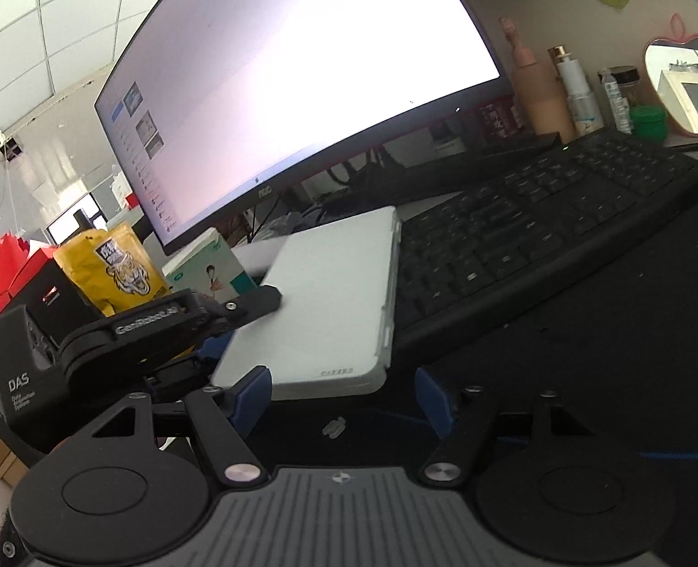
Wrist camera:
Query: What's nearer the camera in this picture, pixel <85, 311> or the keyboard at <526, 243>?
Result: keyboard at <526, 243>
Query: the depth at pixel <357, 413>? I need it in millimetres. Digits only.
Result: 173
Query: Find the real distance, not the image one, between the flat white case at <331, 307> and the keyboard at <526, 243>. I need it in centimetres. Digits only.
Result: 12.3
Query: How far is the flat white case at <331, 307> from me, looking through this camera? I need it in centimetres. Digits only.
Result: 18.5
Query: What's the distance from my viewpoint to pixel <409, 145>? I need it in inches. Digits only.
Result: 18.1
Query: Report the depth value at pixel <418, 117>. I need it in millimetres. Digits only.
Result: 280
